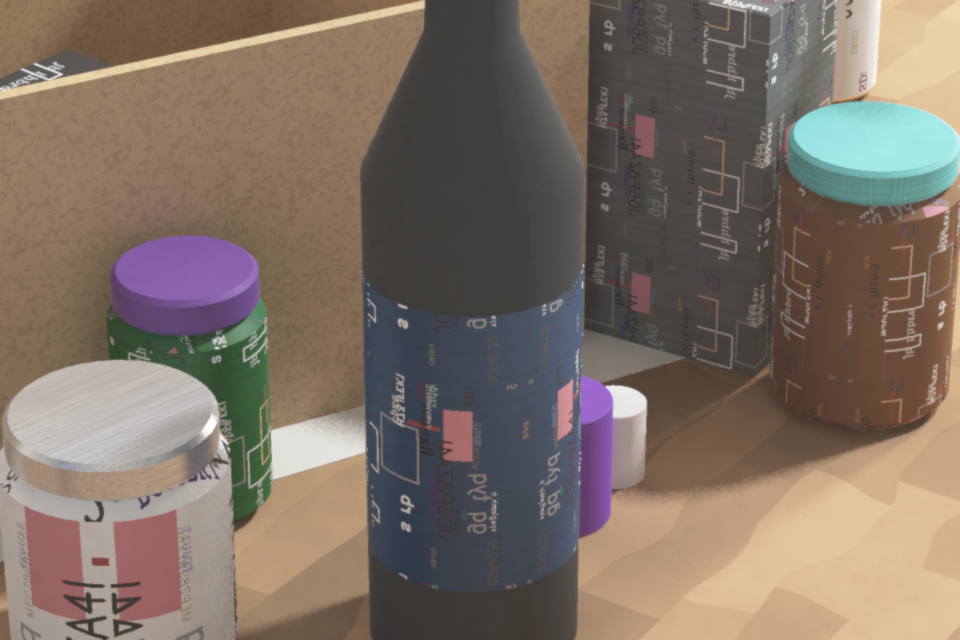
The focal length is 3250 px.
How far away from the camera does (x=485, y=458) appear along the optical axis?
1111 millimetres

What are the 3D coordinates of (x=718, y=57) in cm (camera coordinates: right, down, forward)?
(9.5, -10.4, 128.8)

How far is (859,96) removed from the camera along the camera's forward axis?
1580mm

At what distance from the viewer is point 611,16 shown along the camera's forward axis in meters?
1.307

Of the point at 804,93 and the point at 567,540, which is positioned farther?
the point at 804,93

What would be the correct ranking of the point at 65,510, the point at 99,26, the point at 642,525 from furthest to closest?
the point at 99,26, the point at 642,525, the point at 65,510

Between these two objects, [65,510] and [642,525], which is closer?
[65,510]

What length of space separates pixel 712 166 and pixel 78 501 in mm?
331

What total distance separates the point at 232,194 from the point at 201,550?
17.7 cm

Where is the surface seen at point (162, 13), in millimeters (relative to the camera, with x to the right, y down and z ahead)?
(-151, -146, 1545)

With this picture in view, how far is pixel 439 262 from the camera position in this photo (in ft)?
3.529

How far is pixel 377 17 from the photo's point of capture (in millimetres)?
1250

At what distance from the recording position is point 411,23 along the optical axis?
125.8 centimetres

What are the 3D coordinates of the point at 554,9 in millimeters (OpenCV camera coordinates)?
(30, -123, 1288)

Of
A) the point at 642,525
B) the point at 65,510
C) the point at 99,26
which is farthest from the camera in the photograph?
the point at 99,26

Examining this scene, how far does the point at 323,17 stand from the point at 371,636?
16.68 inches

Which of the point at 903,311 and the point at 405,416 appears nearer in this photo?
the point at 405,416

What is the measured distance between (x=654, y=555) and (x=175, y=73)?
25.6 cm

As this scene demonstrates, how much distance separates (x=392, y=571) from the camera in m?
1.148

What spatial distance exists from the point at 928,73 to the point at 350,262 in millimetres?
432

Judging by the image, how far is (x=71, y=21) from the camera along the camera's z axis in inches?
59.96

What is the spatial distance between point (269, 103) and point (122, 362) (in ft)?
0.443

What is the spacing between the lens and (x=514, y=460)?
111.4cm
